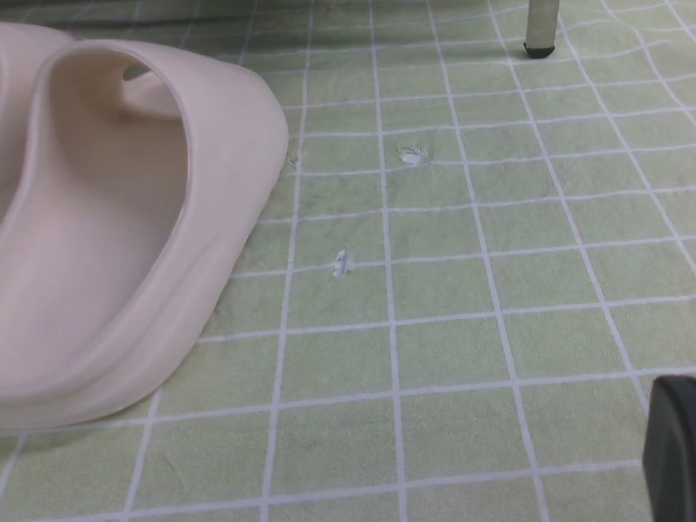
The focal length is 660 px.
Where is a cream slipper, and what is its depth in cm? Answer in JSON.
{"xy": [156, 147], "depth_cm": 36.7}
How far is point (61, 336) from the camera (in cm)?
27.6
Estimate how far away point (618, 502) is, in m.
0.23
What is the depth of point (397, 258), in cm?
32.8
